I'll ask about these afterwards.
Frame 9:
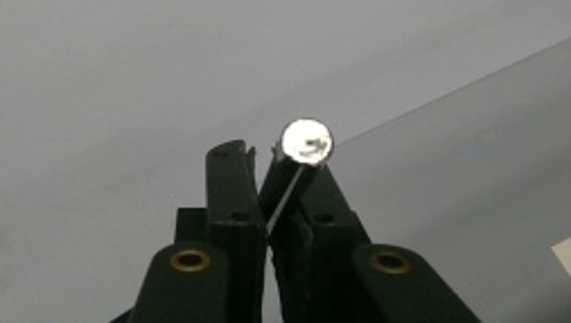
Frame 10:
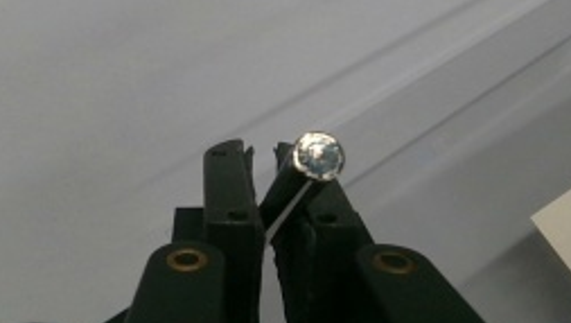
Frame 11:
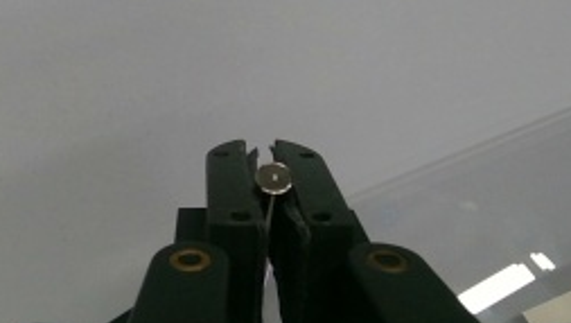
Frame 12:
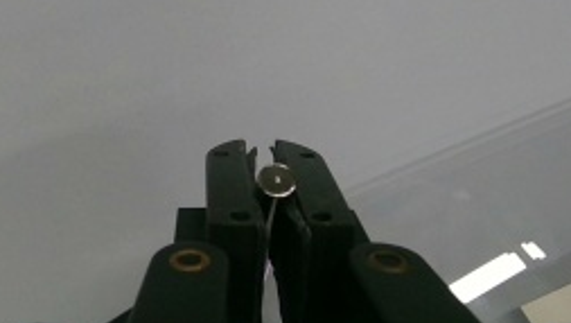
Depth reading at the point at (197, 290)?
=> 6.6 centimetres.
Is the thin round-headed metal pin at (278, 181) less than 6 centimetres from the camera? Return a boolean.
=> False
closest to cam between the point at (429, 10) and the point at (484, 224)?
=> The point at (484, 224).
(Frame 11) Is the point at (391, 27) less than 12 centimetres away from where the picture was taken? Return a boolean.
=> False
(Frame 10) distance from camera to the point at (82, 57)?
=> 18.3 centimetres.
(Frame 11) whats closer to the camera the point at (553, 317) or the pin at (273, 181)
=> The pin at (273, 181).
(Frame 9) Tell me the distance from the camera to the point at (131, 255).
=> 21.2 centimetres.
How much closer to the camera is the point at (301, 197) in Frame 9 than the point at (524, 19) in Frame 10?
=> 12.8 centimetres.
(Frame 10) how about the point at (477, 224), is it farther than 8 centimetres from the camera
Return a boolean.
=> True
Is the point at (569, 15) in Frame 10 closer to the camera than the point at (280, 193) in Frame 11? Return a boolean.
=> False
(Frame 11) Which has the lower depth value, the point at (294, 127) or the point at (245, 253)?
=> The point at (245, 253).
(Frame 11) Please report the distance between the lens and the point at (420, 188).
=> 16.4 centimetres.
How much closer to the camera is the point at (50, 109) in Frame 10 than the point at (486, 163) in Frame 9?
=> 8.0 centimetres.
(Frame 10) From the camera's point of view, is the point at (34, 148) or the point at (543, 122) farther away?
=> The point at (543, 122).
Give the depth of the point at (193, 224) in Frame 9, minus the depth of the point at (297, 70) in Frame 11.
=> -8.3 centimetres.
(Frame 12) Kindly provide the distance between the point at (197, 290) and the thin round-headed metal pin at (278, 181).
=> 3.1 centimetres.
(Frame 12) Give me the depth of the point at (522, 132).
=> 18.0 centimetres.
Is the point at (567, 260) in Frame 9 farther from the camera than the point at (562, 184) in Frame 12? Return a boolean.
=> True
